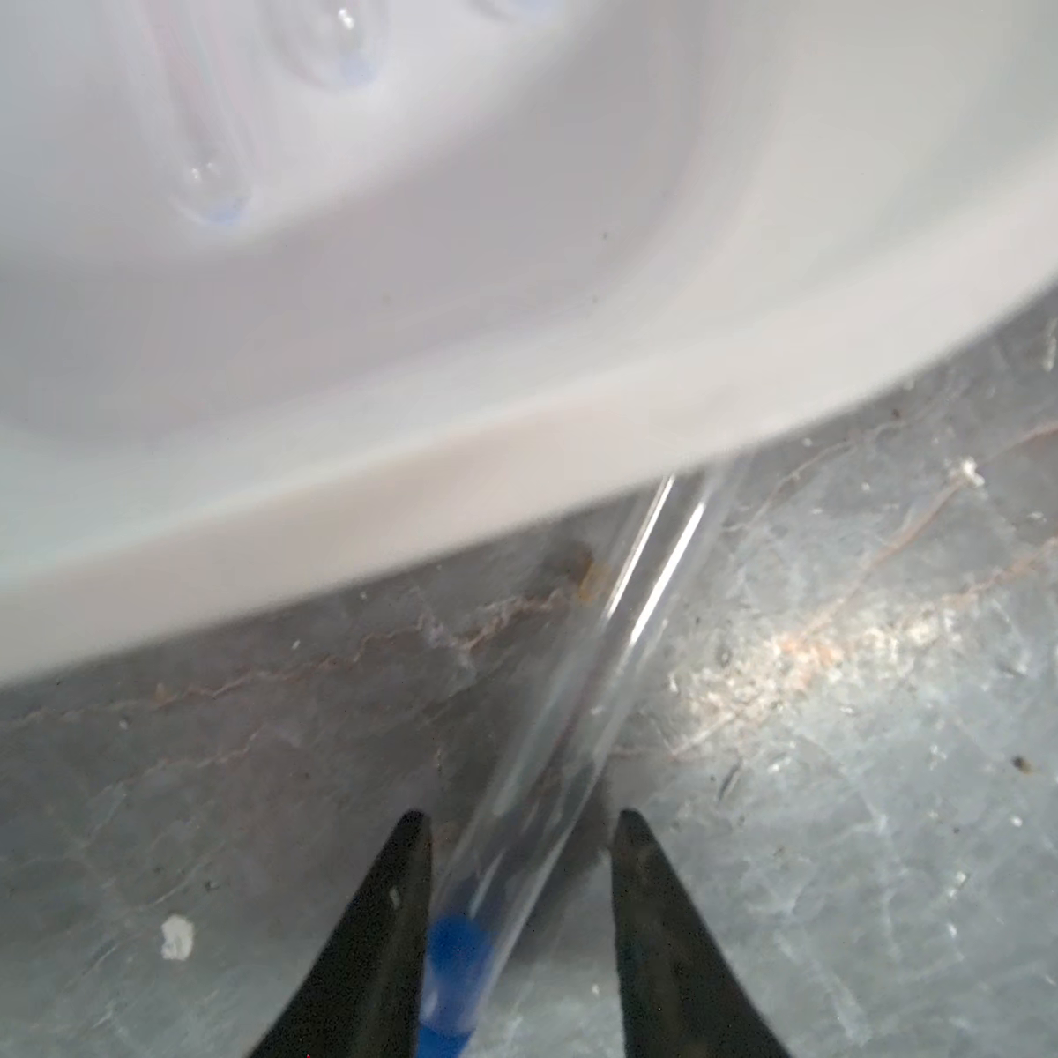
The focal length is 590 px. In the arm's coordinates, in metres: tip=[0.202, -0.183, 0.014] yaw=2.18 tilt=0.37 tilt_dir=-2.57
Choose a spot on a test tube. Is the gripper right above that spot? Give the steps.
Test tube: at (588, 680)
Where the gripper would land: (514, 827)
Gap right in the picture ≈ 0.013 m
Gap up in the picture ≈ 0.024 m
Picture right, in the arm's axes = (cos(yaw), sin(yaw)) = (cos(2.18), sin(2.18)) = (-0.572, 0.820)
Picture up, in the arm's axes = (-sin(yaw), cos(yaw)) = (-0.820, -0.572)
Move = gap right × picture right + gap up × picture up = 0.013 × (-0.572, 0.820) + 0.024 × (-0.820, -0.572) = (-0.027, -0.003) m
Goal = tip + move = (0.202, -0.183) + (-0.027, -0.003) = (0.175, -0.186) m
Length of the move = √((-0.027)² + (-0.003)²) = 0.027 m
Lined up (within 0.02 m)? 0.027 ≥ 0.02, so no
